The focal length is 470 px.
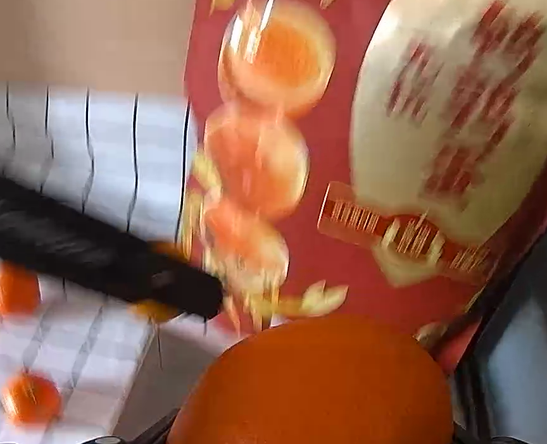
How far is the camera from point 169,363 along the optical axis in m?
0.324

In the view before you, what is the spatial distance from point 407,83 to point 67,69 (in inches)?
11.76

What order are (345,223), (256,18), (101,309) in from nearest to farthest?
(256,18) → (345,223) → (101,309)

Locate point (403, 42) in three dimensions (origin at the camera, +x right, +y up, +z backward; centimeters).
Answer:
(6.9, 10.1, -24.1)

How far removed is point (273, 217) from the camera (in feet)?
1.034

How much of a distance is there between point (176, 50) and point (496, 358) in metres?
0.363

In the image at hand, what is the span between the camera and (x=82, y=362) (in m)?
0.359

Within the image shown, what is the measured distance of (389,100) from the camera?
0.255 metres

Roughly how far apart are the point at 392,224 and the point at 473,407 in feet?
0.610

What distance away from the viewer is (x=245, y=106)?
0.294 m

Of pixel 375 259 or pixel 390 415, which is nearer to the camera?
pixel 390 415

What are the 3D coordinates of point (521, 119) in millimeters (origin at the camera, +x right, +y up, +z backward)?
(137, 63, -237)

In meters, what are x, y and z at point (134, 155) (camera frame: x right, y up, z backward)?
(-0.127, 0.064, -0.422)

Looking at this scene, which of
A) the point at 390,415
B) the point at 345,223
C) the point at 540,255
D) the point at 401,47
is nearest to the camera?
the point at 390,415

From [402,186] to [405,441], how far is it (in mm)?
200

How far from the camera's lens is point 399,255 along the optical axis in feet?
0.961

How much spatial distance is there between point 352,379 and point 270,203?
0.720 ft

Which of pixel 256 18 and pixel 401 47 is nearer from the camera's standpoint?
pixel 401 47

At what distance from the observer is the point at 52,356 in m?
0.359

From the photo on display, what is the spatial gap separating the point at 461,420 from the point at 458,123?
258mm

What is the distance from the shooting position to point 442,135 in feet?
0.828

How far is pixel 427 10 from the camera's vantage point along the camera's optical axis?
0.231 meters

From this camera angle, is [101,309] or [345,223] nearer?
[345,223]
